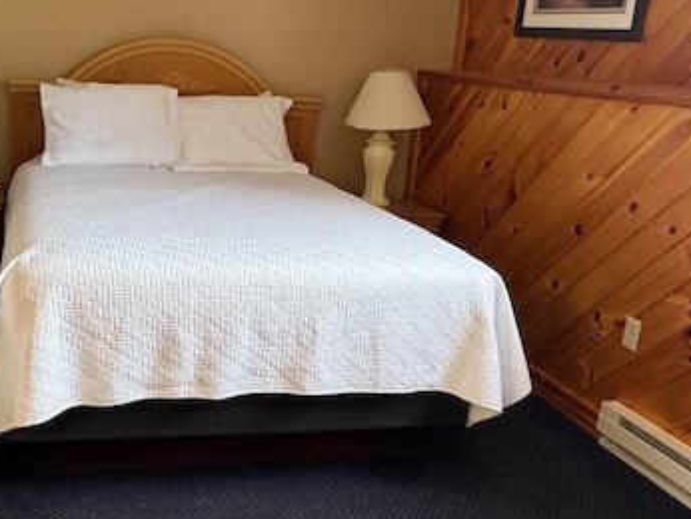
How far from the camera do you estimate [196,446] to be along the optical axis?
2.32 meters

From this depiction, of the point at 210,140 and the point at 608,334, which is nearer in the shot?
the point at 608,334

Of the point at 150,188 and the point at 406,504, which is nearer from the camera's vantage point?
the point at 406,504

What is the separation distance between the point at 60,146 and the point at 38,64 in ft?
1.73

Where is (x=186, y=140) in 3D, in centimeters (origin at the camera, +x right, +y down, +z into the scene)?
(-74, -55, 344)

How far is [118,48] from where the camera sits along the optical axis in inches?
137

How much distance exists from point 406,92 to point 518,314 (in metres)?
1.19

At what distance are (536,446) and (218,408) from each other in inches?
48.1

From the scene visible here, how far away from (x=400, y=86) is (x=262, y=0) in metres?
0.82

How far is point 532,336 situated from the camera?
334 centimetres

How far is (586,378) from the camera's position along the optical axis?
3036 millimetres

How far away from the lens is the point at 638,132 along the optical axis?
2.79m

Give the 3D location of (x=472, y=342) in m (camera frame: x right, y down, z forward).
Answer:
(0.36, 0.24, 2.32)

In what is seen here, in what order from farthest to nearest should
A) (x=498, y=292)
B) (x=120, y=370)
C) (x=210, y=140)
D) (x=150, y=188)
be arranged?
(x=210, y=140) > (x=150, y=188) > (x=498, y=292) > (x=120, y=370)

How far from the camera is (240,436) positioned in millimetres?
2285

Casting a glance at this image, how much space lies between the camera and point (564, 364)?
315 cm

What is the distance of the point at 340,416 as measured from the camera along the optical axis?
2.30 meters

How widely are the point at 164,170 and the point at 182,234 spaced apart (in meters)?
1.14

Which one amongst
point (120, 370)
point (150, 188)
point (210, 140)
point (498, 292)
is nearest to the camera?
point (120, 370)

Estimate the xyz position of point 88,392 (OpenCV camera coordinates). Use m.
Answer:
(-0.68, 0.35, 1.96)

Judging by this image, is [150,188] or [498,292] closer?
[498,292]

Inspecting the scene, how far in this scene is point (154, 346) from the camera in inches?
78.4

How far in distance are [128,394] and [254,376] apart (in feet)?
1.14
